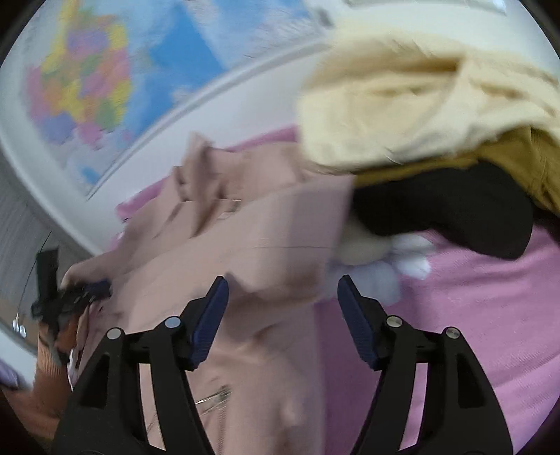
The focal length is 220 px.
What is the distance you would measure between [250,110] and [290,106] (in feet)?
0.188

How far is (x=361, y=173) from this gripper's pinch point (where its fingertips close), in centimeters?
10.2

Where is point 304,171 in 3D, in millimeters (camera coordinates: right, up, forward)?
(19, 49, 183)

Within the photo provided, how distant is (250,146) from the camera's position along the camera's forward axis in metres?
0.301

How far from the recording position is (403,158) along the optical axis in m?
0.125

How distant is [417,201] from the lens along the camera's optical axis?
0.129 m

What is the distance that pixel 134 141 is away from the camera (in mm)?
340

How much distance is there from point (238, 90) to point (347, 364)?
321 mm

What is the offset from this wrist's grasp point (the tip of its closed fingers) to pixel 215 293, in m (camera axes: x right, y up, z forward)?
(-0.033, 0.006, -0.034)

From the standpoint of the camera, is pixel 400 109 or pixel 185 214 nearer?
pixel 400 109

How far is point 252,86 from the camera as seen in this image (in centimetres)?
24.1

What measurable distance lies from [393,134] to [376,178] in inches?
1.46

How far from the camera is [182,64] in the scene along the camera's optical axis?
21.5cm

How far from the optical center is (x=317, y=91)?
0.553 feet

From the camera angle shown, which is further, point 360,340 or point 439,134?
point 439,134

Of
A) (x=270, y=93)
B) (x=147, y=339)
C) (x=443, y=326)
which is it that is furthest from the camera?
(x=270, y=93)

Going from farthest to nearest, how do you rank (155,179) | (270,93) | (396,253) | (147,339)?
1. (155,179)
2. (270,93)
3. (396,253)
4. (147,339)

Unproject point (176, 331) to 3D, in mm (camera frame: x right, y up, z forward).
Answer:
(-39, -38, 66)

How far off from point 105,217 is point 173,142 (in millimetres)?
586

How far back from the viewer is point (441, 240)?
0.444ft

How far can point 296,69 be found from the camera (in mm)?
212

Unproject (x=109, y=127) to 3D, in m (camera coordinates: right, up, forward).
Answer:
(-0.365, 0.212, 0.311)

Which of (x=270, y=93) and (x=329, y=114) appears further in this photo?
(x=270, y=93)

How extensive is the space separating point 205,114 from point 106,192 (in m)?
0.494

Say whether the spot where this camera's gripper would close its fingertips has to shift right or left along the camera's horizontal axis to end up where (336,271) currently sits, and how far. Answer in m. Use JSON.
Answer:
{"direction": "right", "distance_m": 0.040}

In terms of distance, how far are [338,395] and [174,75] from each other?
1.331 ft

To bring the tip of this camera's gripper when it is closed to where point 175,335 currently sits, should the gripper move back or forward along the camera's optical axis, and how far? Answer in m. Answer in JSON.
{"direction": "back", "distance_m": 0.064}
